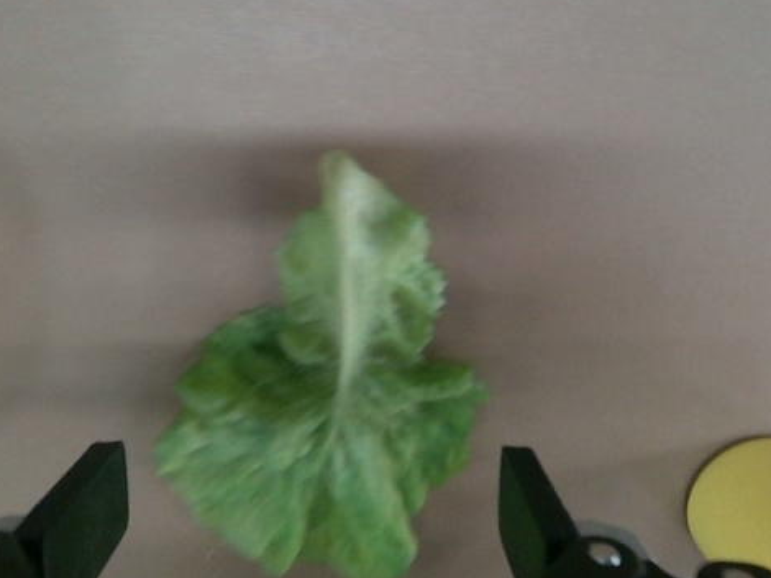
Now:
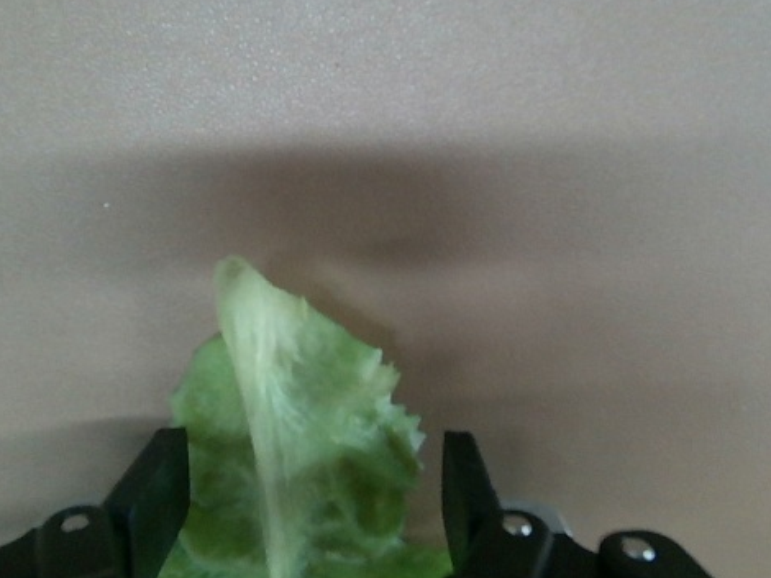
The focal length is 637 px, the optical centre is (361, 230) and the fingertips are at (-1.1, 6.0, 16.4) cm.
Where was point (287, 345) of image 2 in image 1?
[367, 209]
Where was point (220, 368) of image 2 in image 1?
[316, 230]
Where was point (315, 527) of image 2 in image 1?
[373, 336]
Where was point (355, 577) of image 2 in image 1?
[395, 372]
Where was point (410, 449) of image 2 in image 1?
[435, 292]
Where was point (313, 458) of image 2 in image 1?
[376, 287]
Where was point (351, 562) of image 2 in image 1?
[392, 366]
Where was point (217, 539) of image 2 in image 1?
[306, 344]
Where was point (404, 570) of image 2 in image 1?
[426, 373]
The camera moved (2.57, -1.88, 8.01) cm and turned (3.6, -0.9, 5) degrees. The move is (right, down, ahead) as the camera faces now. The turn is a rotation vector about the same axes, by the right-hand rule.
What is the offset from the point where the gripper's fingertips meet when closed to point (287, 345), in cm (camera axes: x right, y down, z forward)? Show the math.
Match in image 1: (367, 209)
Lens distortion: small
Corrected for the turn = (367, 209) rotated by (-3.6, 0.9, -5) degrees = (377, 248)
Shift in y = 248 − 345 = -97 px
Pixels from centre = 248 − 230 = 18 px
Depth = (focal length × move down − pixels from centre × move ahead) ÷ shift = (637 × (-1.88) − 18 × 8.01) ÷ (-97) = (-1197.56 − 144.18) ÷ (-97) = -1341.74 ÷ (-97) = 13.8 cm
Right of the camera = (x − centre x) × depth ÷ focal length = (287 − 361) × 13.8 ÷ 637 = -1.6 cm
Down from the camera = (y − centre y) × depth ÷ focal length = (345 − 230) × 13.8 ÷ 637 = 2.5 cm
Offset = (right, down, depth) − fingertips = (-1.6, 2.5, 13.8) − (-1.1, 6.0, 16.4) = (-0.5, -3.5, -2.6) cm
Between the fingers? no
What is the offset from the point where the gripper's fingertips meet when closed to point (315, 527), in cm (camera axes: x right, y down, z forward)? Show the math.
Match in image 1: (373, 336)
Lens distortion: small
Corrected for the turn = (373, 336) rotated by (-3.6, 0.9, -5) degrees = (394, 376)
Shift in y = 376 − 527 = -151 px
Pixels from centre = 376 − 230 = 146 px
Depth = (focal length × move down − pixels from centre × move ahead) ÷ shift = (637 × (-1.88) − 146 × 8.01) ÷ (-151) = (-1197.56 − 1169.46) ÷ (-151) = -2367.02 ÷ (-151) = 15.7 cm
Right of the camera = (x − centre x) × depth ÷ focal length = (315 − 361) × 15.7 ÷ 637 = -1.1 cm
Down from the camera = (y − centre y) × depth ÷ focal length = (527 − 230) × 15.7 ÷ 637 = 7.3 cm
Offset = (right, down, depth) − fingertips = (-1.1, 7.3, 15.7) − (-1.1, 6.0, 16.4) = (0.0, 1.3, -0.7) cm
Between the fingers? maybe
